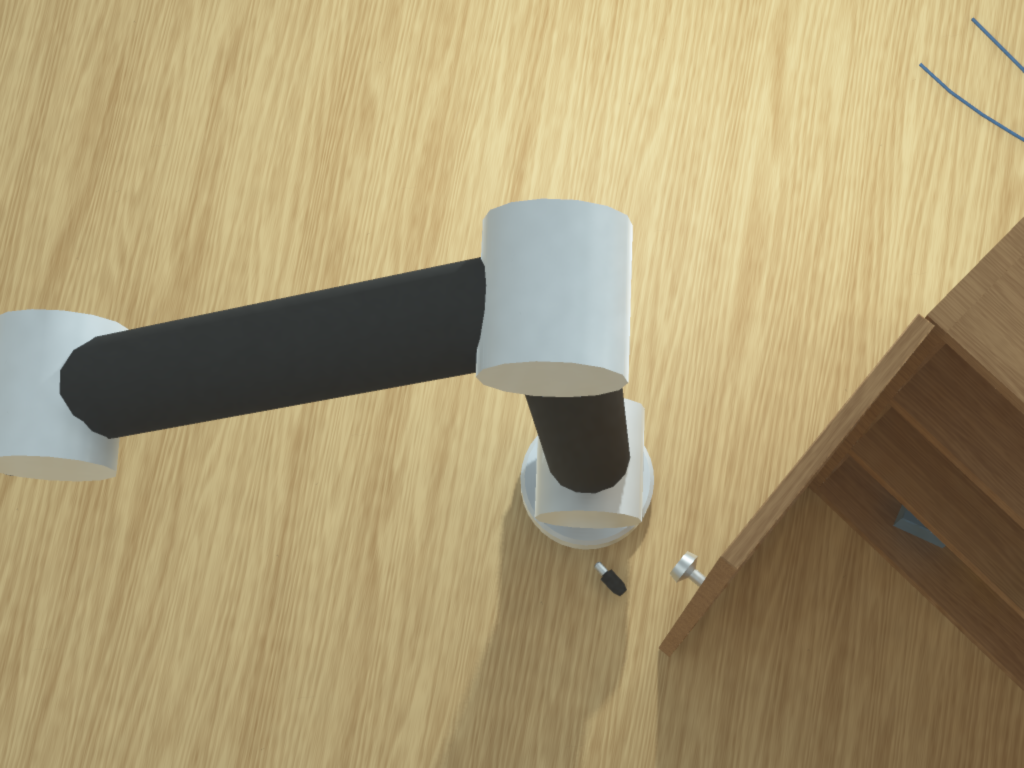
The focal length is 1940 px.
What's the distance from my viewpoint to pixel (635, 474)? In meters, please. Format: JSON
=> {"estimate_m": 1.79}
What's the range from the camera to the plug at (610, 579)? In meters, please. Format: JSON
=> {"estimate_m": 1.90}
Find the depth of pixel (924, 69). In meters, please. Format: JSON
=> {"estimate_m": 2.03}
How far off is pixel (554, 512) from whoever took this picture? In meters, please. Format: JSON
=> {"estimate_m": 1.78}
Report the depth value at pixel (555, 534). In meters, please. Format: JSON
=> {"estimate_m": 1.89}
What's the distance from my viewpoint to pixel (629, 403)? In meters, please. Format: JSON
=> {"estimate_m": 1.80}
